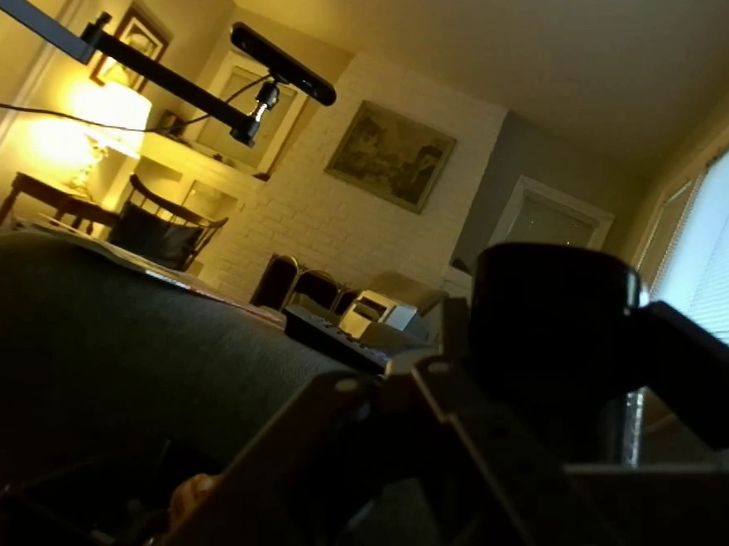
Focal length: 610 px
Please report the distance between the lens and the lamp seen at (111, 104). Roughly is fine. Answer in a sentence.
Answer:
The distance from the camera to the lamp seen at (111, 104) is 4.1 meters.
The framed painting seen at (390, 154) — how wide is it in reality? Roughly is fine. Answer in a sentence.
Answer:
The breadth of the framed painting seen at (390, 154) is about 0.7 meters.
